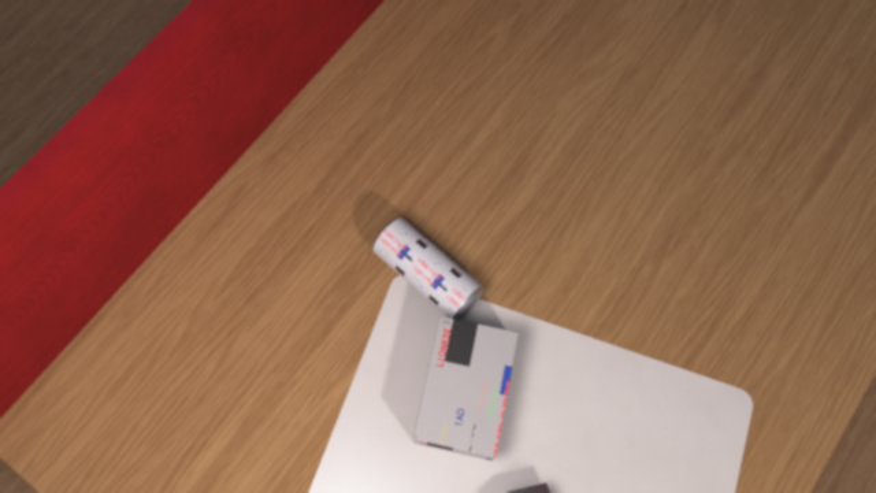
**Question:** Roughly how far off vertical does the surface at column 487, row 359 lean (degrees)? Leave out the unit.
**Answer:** 90

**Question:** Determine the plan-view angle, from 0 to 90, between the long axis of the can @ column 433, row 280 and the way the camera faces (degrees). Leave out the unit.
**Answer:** 48

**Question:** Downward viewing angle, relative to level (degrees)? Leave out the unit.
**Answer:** 71

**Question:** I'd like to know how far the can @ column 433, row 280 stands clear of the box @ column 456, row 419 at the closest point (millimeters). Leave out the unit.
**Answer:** 5

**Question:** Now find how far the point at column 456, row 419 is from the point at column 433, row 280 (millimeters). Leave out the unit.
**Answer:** 157

